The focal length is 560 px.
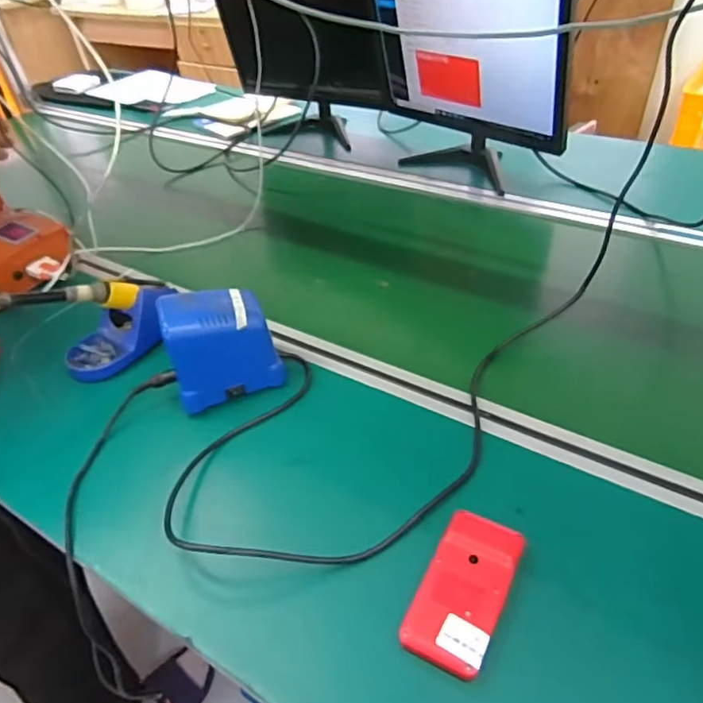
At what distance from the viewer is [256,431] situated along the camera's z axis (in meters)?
0.582

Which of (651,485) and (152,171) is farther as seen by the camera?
(152,171)

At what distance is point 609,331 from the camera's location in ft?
2.955

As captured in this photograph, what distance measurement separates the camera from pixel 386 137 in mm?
1198

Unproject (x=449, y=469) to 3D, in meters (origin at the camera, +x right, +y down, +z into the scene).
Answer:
(0.094, 0.111, 0.531)

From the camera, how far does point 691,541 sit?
1.506 ft

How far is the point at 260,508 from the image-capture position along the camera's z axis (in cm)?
51.6

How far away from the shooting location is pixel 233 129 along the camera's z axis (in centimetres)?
125.3

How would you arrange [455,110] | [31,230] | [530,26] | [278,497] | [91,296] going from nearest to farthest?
1. [278,497]
2. [91,296]
3. [530,26]
4. [31,230]
5. [455,110]

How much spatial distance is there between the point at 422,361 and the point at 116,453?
0.709 meters

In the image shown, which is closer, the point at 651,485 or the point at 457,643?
the point at 457,643

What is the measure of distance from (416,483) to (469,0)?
2.313 feet

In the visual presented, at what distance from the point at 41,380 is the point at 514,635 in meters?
0.592

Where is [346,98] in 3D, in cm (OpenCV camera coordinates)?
(-0.7, -51.6, 112.2)

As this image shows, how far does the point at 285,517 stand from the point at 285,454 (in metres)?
0.069

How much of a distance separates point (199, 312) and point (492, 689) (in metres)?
0.417

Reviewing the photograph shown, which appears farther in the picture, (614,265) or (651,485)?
(614,265)

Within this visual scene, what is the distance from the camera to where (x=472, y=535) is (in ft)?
1.527

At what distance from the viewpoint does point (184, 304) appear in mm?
577

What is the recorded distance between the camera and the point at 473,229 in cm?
102.1

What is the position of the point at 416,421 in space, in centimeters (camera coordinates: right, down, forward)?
(6.9, 7.2, 58.0)

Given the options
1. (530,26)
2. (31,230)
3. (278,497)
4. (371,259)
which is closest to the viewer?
(278,497)

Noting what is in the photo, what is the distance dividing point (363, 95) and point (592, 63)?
54.40 inches
